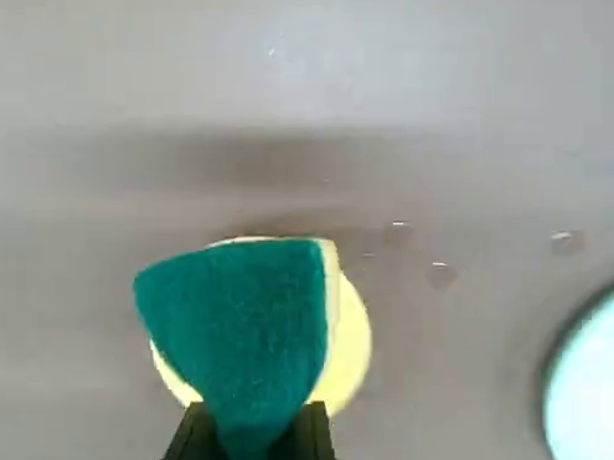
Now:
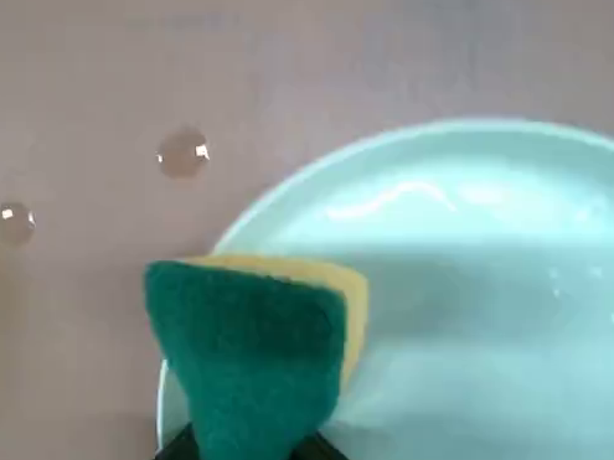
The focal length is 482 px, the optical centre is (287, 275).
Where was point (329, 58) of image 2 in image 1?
out of view
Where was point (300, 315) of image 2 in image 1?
moved
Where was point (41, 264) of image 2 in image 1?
[453, 304]
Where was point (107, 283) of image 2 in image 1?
[496, 315]
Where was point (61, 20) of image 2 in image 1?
[498, 164]
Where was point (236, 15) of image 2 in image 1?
[610, 176]
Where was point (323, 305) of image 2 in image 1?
moved
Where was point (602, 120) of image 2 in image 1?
out of view
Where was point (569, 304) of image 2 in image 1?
out of view
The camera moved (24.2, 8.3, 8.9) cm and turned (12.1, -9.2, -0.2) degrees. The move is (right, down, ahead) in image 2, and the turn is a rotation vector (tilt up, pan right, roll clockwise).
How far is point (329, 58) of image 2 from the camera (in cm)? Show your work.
In image 1: out of view, so can't triangulate
Estimated depth ≈ 14.9 cm
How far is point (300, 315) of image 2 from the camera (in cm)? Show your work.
In image 1: it moved, so can't triangulate
Estimated depth ≈ 10.8 cm
